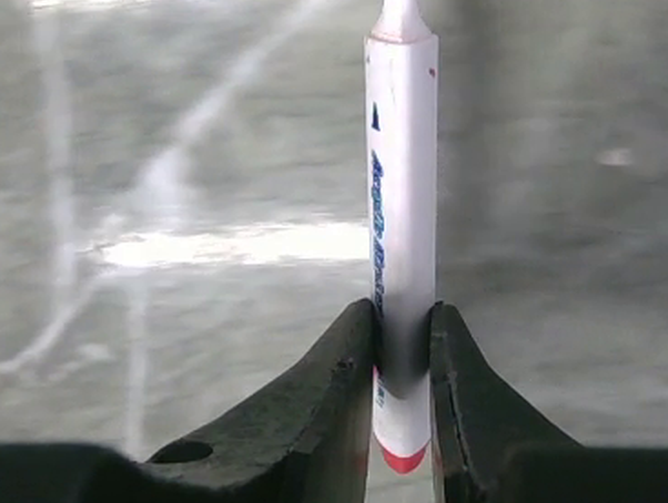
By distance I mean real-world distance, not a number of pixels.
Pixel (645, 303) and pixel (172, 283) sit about 11 centimeters from each other.
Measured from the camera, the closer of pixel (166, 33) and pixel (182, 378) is pixel (166, 33).
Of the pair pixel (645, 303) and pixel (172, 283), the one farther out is pixel (172, 283).
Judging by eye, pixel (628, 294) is 15 centimeters from the camera.
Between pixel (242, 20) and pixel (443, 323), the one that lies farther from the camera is pixel (242, 20).
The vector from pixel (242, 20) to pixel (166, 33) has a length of 2 centimeters.
